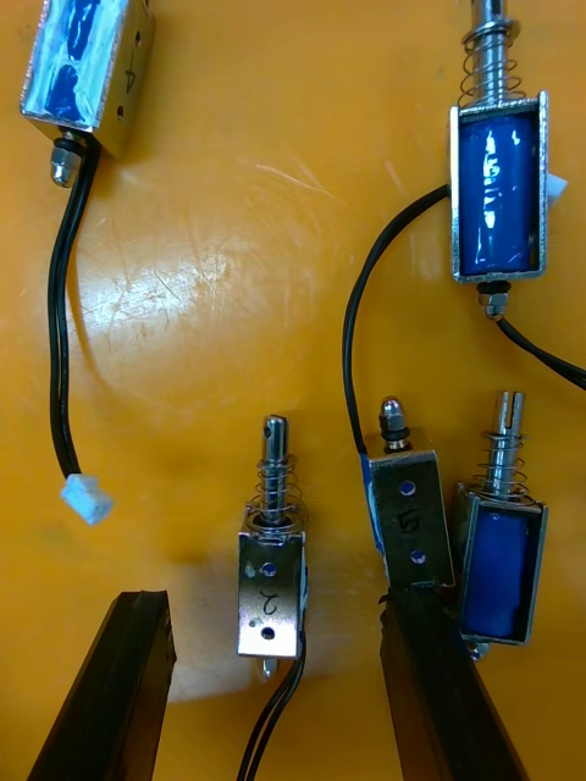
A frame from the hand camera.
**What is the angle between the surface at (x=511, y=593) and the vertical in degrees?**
Approximately 84°.

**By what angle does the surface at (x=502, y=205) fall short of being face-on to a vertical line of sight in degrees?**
Approximately 14°.

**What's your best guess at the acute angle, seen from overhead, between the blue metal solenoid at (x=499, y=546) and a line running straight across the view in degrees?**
Approximately 86°.

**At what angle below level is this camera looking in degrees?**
Approximately 79°.

